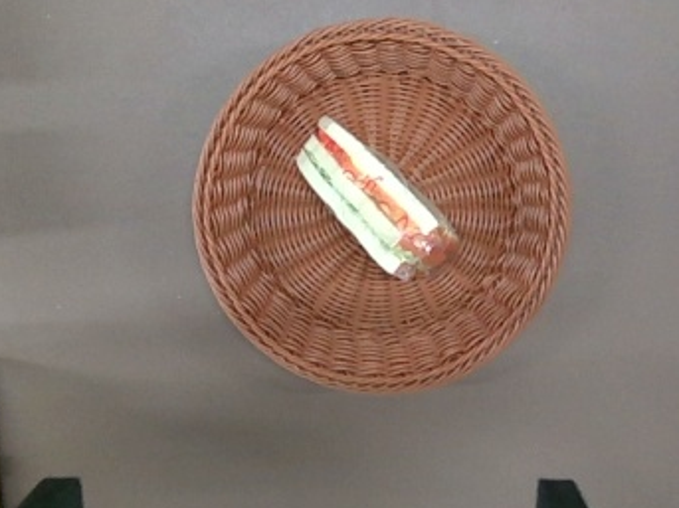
Question: Estimate the distance between the camera and the point at x=440, y=346. [inches]
Answer: 23.5

Question: What's the camera depth reading for the point at x=509, y=32? [inches]
Answer: 23.5

Question: Find the distance between the point at x=295, y=378 and the point at x=222, y=338. [inches]
Answer: 2.7

Question: Next, the distance between the point at x=509, y=32 and the point at x=487, y=250. [inches]
Answer: 6.8

